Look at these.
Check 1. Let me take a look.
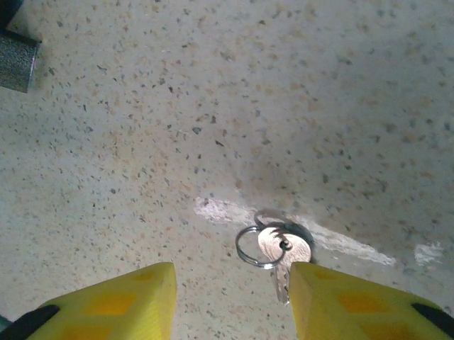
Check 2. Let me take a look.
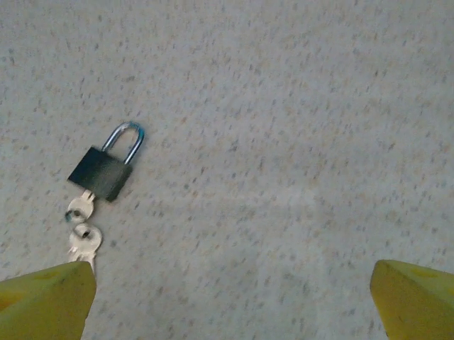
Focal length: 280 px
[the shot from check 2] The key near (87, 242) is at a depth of 17.7 cm.
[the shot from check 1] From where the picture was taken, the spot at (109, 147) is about 15.0 cm away.
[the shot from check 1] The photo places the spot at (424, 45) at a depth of 7.9 cm.
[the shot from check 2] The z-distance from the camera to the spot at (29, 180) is 19.2 cm.
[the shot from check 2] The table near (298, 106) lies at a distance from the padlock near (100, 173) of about 14.9 cm.
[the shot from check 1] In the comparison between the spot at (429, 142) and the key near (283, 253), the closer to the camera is the spot at (429, 142).
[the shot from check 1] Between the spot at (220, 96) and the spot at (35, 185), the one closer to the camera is the spot at (220, 96).
